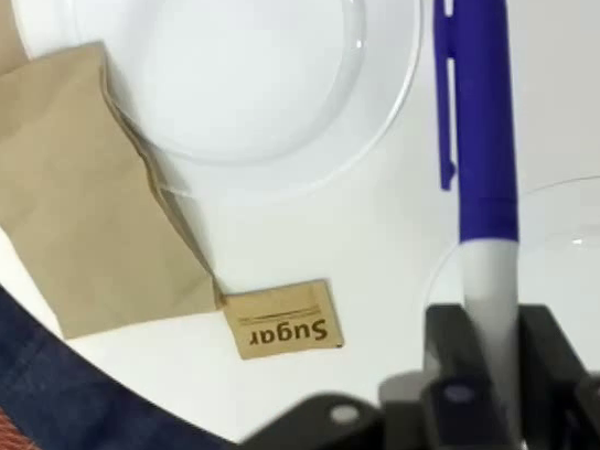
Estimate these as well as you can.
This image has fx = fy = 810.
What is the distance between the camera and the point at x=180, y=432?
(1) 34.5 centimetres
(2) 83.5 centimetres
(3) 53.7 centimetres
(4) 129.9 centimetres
(2)

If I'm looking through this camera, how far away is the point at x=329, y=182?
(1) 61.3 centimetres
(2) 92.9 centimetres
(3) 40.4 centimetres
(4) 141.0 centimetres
(3)

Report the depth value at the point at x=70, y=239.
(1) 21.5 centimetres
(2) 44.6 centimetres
(2)

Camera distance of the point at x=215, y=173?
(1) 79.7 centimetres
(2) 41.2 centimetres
(2)

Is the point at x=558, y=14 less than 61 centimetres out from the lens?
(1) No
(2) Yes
(2)

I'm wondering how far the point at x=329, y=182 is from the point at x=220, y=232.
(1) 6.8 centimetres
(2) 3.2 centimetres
(1)

